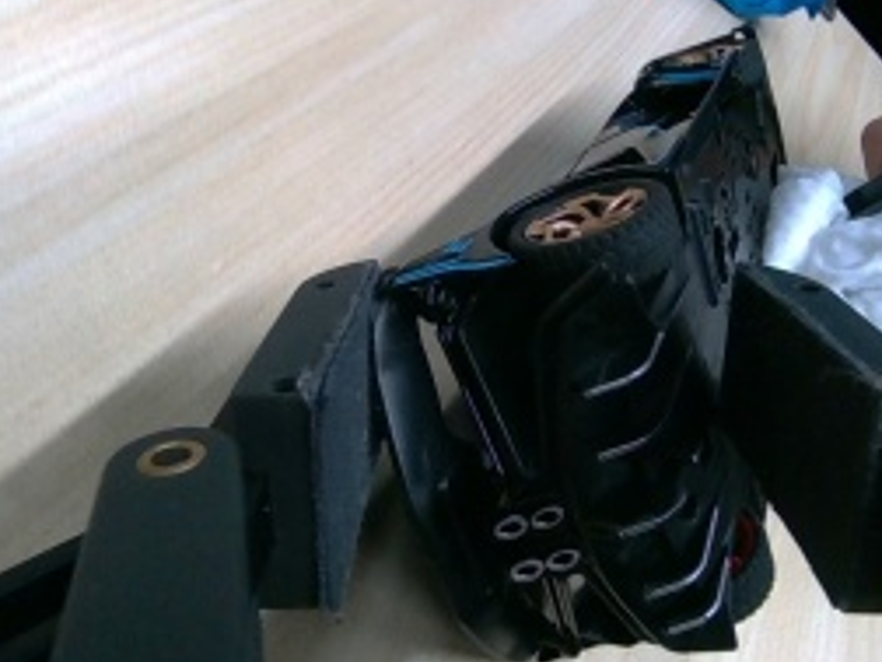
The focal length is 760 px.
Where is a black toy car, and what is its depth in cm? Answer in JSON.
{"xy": [586, 495], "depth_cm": 8.2}
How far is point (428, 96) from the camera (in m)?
0.17
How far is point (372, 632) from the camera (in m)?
0.10
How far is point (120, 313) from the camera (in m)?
0.11
